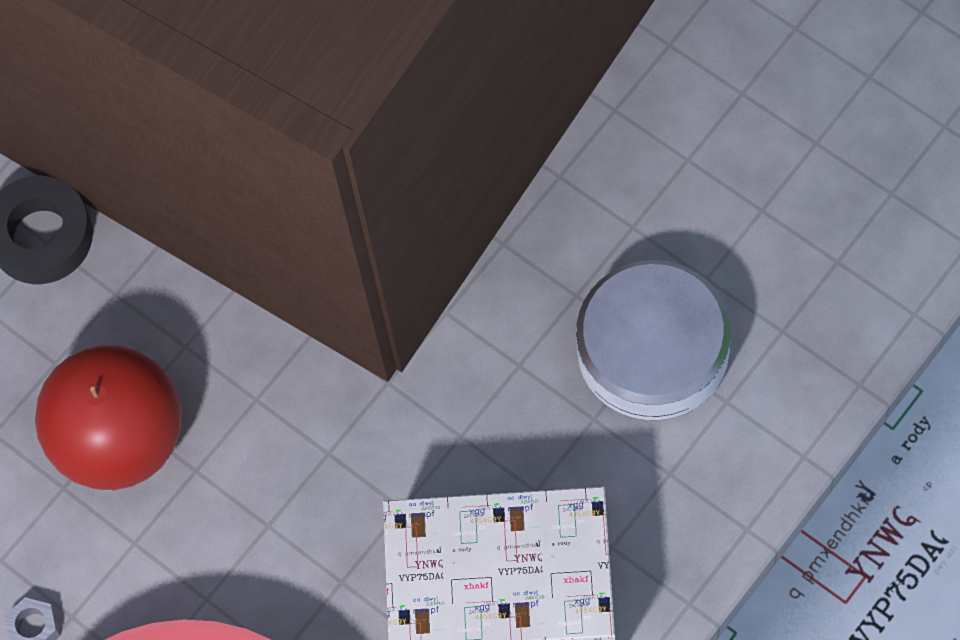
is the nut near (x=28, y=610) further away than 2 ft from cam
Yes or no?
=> Yes
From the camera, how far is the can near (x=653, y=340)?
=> The camera sees the can near (x=653, y=340) at a depth of 4.9 ft.
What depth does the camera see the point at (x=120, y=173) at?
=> The depth at the point at (x=120, y=173) is 4.8 ft.
